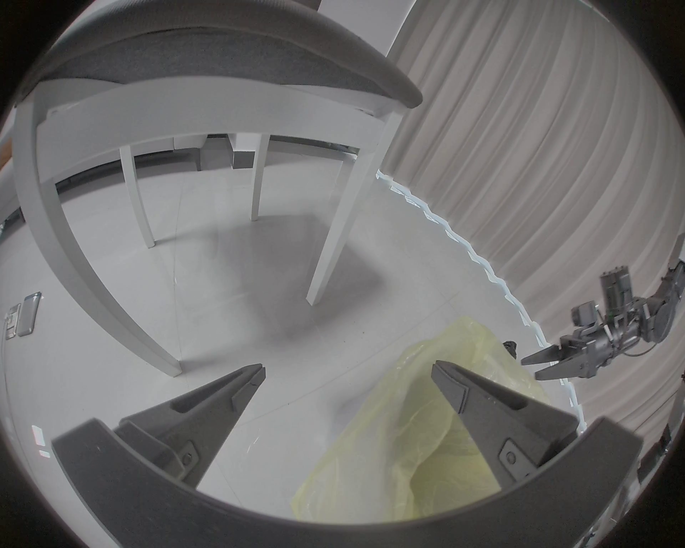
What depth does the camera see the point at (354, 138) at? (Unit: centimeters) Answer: 17.0 centimeters
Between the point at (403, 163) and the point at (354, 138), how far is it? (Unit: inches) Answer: 58.1 inches
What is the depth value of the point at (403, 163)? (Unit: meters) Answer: 1.331 meters
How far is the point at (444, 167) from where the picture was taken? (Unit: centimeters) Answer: 114.3 centimeters
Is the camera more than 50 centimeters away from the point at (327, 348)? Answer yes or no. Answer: no
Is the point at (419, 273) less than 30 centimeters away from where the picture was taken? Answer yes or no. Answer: no
